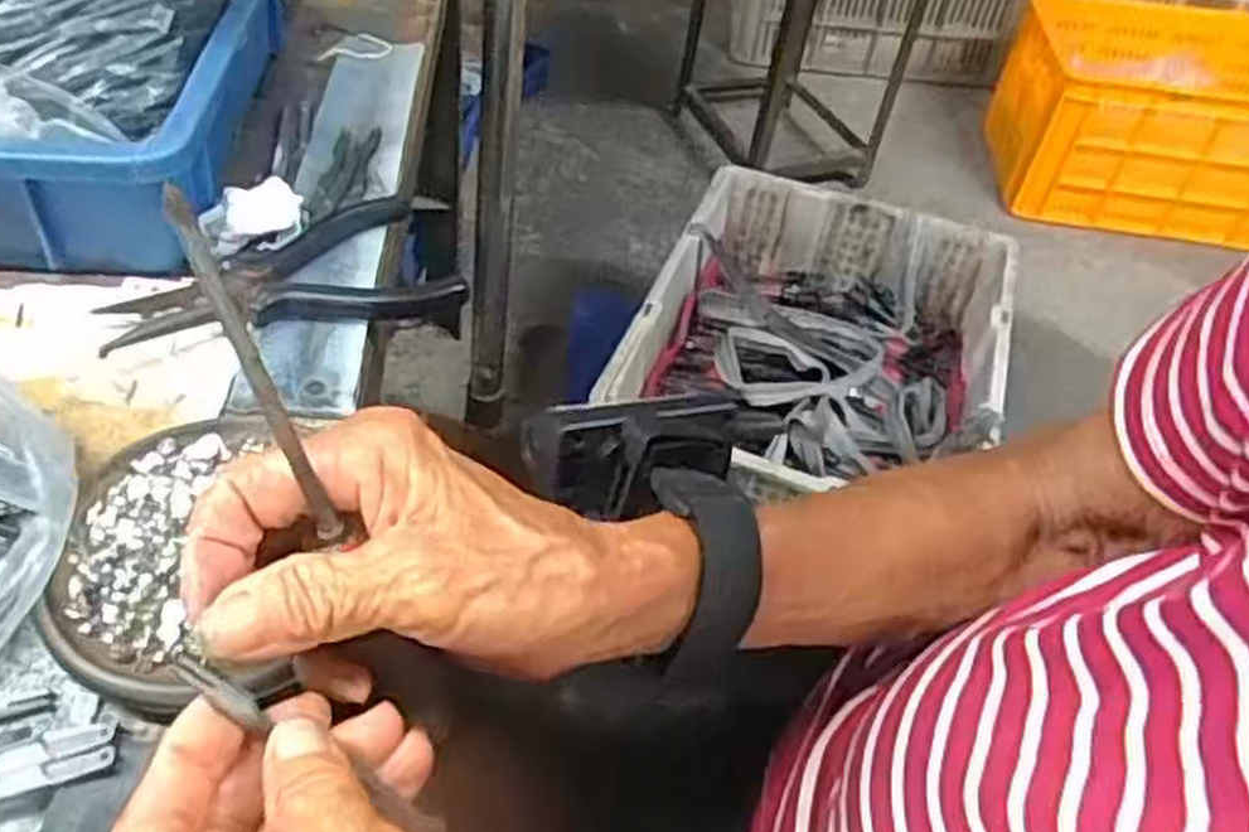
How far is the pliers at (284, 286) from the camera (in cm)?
45.1
